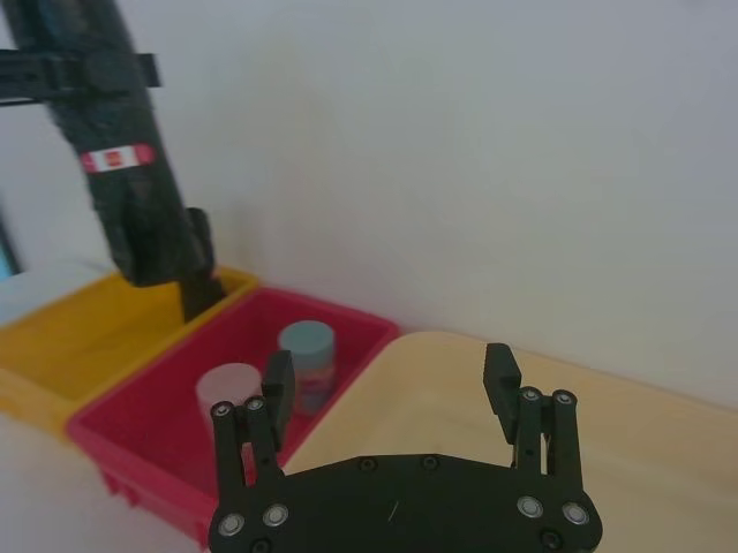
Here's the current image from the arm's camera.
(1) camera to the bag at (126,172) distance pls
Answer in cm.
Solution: Looks like 23.6 centimetres.
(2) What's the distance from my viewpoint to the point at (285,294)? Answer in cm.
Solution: It's about 50.8 centimetres away.
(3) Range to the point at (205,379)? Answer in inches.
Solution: Estimated at 14.3 inches.
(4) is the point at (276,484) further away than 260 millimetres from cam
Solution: No
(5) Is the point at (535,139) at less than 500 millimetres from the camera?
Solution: Yes
